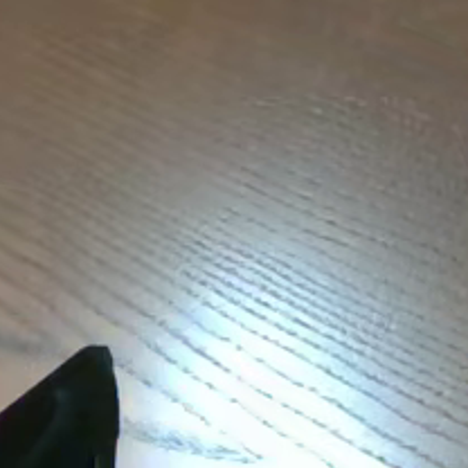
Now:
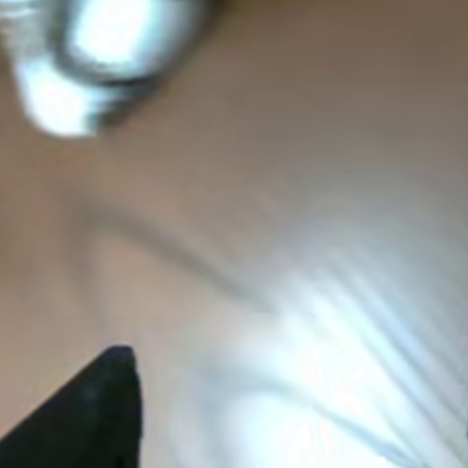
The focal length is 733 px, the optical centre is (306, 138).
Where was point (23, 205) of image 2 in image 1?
out of view
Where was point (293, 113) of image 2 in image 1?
[27, 155]
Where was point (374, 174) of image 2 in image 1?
[120, 190]
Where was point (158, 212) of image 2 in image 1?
out of view
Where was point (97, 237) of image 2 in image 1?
out of view
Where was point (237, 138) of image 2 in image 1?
out of view
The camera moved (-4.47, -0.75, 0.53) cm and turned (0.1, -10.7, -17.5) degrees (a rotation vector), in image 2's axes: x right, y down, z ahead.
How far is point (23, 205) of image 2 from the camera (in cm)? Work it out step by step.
In image 1: out of view, so can't triangulate
Depth ≈ 34.1 cm
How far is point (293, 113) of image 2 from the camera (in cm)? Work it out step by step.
In image 1: (27, 155)
Lens distortion: small
Corrected for the turn = (27, 155) rotated by (-0.1, 10.7, 17.5) degrees = (180, 95)
Shift in x = 180 − 293 = -113 px
Pixels from centre = 180 − 306 = -126 px
Depth = (focal length × move right − pixels from centre × move ahead) ÷ shift = (733 × (-4.47) − (-126) × 0.53) ÷ (-113) = (-3276.51 − (-66.78)) ÷ (-113) = -3209.73 ÷ (-113) = 28.4 cm
